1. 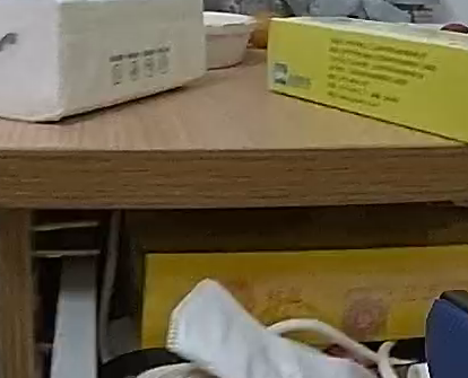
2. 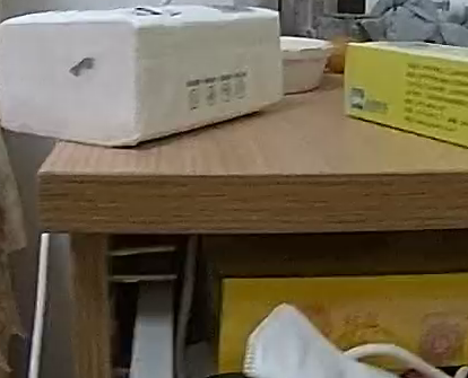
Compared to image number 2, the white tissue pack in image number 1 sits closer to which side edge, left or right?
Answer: Left.
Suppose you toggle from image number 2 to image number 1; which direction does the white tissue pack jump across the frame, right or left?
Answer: Left.
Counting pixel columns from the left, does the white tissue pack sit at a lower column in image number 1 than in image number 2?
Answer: Yes.
